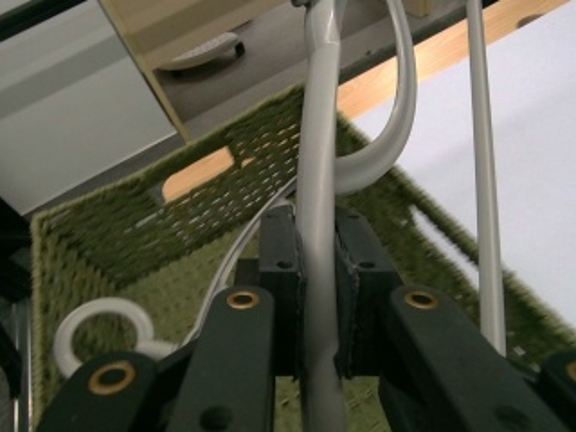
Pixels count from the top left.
[request] Please report the distance between the lens and the spot at pixel x=80, y=20.
a) 25.2 centimeters b) 108.9 centimeters c) 12.1 centimeters d) 52.4 centimeters
[reply] b
[request] Report the depth value at the spot at pixel x=506, y=141.
a) 78.0 centimeters b) 39.1 centimeters c) 27.7 centimeters d) 55.2 centimeters
[reply] b
[request] Which is at less depth: the spot at pixel x=375, y=83 or the spot at pixel x=173, y=224?
a) the spot at pixel x=173, y=224 b) the spot at pixel x=375, y=83
[reply] a
[request] Roughly how far is the spot at pixel x=173, y=224 from the spot at pixel x=506, y=141 in the actual scene?
a) 33.4 centimeters b) 15.8 centimeters
[reply] a
